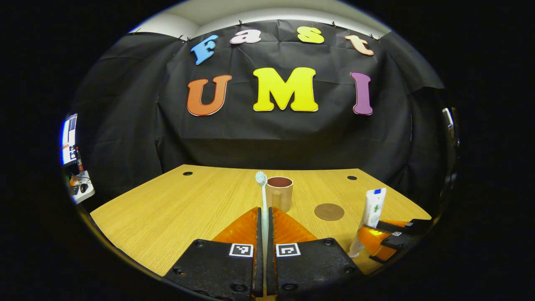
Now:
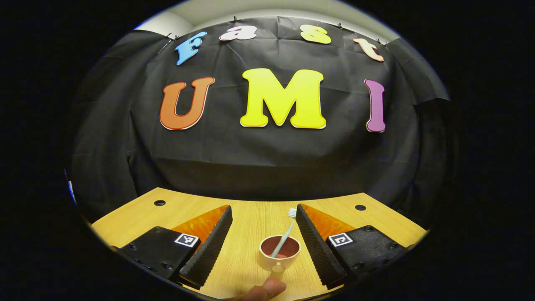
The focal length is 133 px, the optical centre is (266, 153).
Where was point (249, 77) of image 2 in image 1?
[258, 75]
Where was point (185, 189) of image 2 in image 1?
[209, 162]
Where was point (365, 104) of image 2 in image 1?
[352, 92]
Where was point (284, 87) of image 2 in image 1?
[285, 81]
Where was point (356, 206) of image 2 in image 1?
[348, 176]
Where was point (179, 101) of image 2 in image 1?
[203, 94]
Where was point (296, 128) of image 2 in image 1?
[295, 111]
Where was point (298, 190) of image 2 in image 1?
[299, 159]
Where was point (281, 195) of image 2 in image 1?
[286, 164]
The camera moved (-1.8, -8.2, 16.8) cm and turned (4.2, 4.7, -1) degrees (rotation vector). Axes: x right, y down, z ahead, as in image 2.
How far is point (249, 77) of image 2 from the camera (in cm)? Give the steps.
Same point in image 1: (258, 75)
Lens distortion: too large to triangulate
Depth by eye: about 47.7 cm
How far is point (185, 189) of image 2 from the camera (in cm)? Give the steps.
Same point in image 1: (209, 162)
Lens distortion: too large to triangulate
Depth by eye: about 51.5 cm
